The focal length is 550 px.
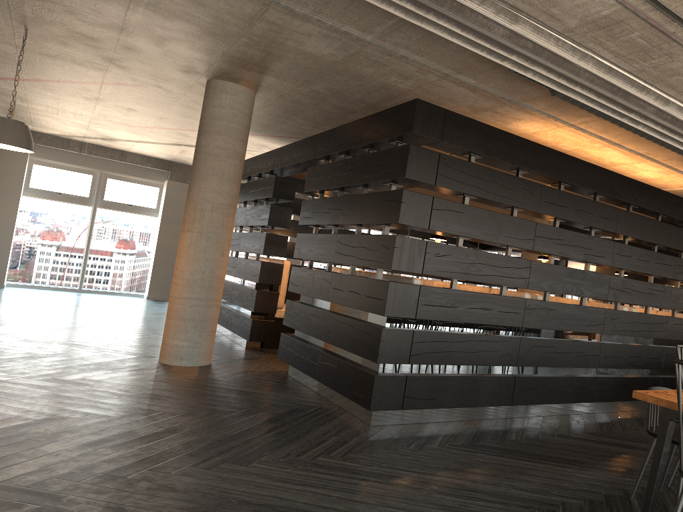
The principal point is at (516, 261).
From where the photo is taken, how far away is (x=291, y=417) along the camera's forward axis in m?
4.52

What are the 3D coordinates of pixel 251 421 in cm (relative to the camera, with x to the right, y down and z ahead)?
(-204, 123, 426)

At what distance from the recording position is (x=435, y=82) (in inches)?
205

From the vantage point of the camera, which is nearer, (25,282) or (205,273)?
(205,273)

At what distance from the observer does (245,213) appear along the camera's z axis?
8326 millimetres

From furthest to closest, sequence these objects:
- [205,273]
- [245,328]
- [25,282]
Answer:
[25,282] > [245,328] > [205,273]

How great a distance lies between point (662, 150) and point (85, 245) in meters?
12.2

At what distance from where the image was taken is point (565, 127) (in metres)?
6.06

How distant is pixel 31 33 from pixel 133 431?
4332 millimetres

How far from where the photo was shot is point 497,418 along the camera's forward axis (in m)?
5.42

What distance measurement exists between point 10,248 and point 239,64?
896cm

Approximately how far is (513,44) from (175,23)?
3226 millimetres

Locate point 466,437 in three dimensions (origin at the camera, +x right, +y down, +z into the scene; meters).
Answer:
(-0.42, 1.46, 4.61)

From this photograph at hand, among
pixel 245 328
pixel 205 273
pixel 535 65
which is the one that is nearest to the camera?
pixel 535 65

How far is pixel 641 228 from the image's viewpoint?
21.8ft

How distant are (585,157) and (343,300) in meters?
3.65

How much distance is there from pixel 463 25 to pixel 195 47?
10.9 ft

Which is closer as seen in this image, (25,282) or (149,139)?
(149,139)

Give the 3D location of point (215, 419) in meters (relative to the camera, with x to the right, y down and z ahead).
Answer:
(-2.27, 1.19, 4.17)

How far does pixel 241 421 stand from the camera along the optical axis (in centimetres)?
422

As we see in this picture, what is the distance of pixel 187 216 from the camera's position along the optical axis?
597 centimetres

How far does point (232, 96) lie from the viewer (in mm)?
6060
